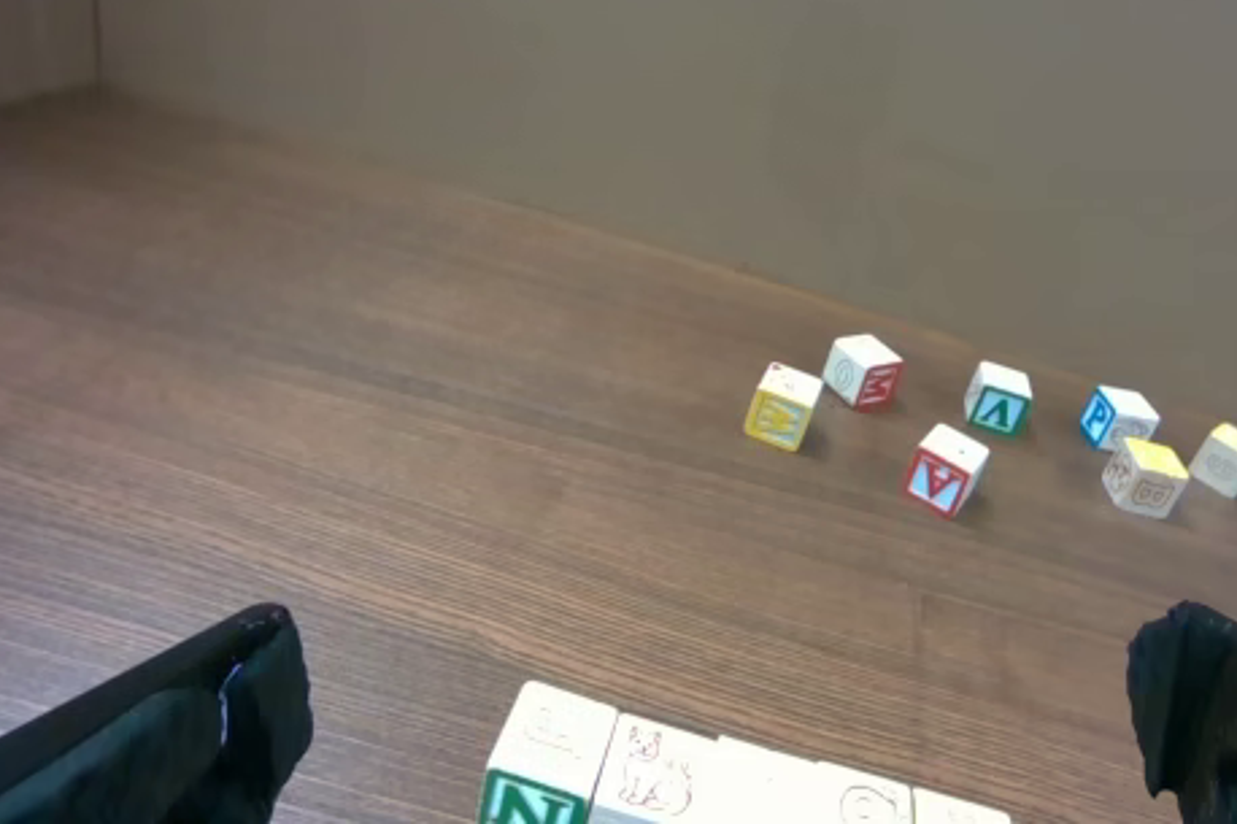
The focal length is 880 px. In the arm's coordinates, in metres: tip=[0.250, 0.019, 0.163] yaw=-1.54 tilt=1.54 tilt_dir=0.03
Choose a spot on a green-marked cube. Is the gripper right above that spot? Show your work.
Green-marked cube: at (1000, 395)
Going straight down, the gripper lands: below the picture
Gap right in the picture: about 0.196 m
Gap up in the picture: about 0.370 m
Picture right, in the arm's axes = (cos(yaw), sin(yaw)) = (cos(-1.54), sin(-1.54)) = (0.031, -1.000)
Picture up, in the arm's axes = (-sin(yaw), cos(yaw)) = (1.000, 0.031)
Move = gap right * picture right + gap up * picture up = 0.196 * (0.031, -1.000) + 0.370 * (1.000, 0.031) = (0.376, -0.185) m
Target = tip + move = (0.250, 0.019) + (0.376, -0.185) = (0.626, -0.166) m
Length of the move = sqrt(0.376^2 + (-0.185)^2) = 0.419 m
Lined up (within 0.02 m)? 0.419 >= 0.02, so no
